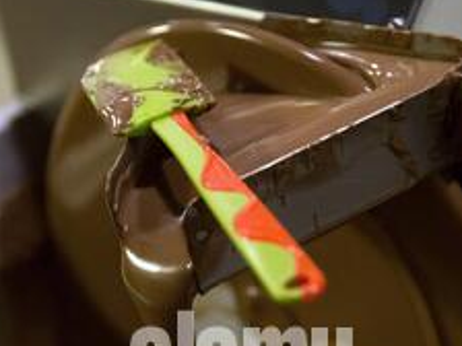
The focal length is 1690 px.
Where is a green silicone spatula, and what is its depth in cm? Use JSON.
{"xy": [217, 184], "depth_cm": 110.3}
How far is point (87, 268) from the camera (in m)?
1.59
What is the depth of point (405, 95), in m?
1.20
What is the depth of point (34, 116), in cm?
165.4
